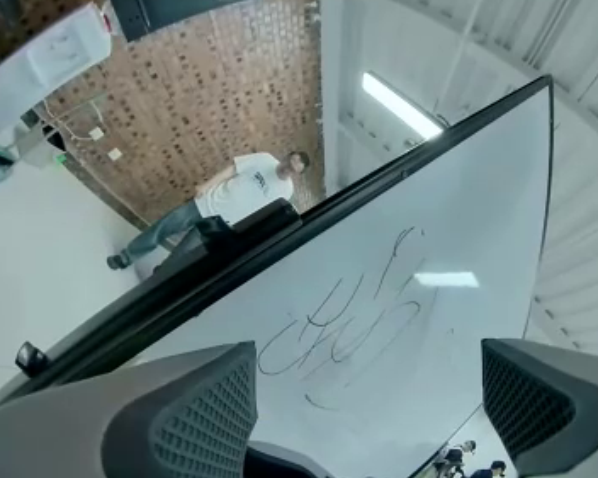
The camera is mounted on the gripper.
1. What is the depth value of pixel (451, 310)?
36.8 centimetres.
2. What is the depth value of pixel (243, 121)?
248.0 centimetres.
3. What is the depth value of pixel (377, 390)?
35.9 centimetres.
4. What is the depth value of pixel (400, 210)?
24.4 centimetres.
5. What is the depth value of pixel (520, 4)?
74.8 centimetres.
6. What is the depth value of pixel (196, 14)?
98.7 centimetres.
